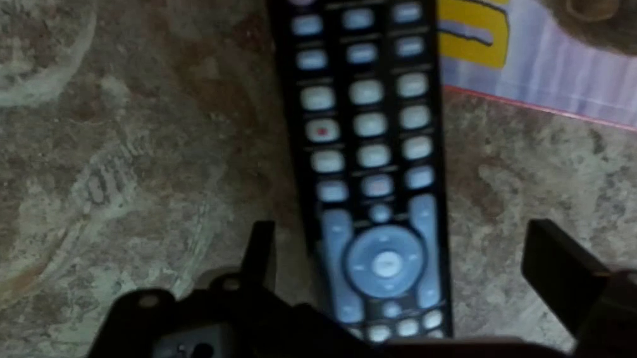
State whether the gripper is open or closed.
Open
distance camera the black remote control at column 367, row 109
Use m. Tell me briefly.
Maybe 0.132 meters.
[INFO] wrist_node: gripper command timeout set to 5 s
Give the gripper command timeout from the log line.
5 s
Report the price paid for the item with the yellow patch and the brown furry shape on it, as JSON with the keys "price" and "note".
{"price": null, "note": "Can't tell from the photo"}
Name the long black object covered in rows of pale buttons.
A remote control
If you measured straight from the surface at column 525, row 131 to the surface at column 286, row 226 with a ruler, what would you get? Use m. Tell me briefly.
About 0.094 meters apart.
